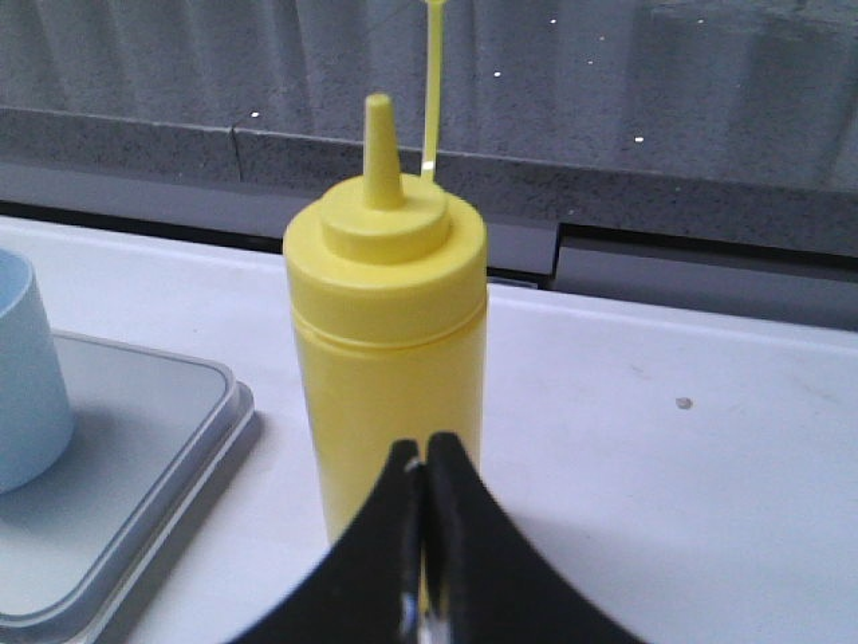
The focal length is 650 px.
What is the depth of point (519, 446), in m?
0.332
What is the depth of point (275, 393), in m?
0.367
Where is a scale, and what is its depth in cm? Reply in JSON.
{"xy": [158, 416], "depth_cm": 30.7}
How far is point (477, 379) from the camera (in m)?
0.207
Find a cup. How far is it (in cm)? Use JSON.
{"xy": [36, 425], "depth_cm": 26.4}
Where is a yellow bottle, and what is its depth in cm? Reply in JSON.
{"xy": [385, 255], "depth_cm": 17.2}
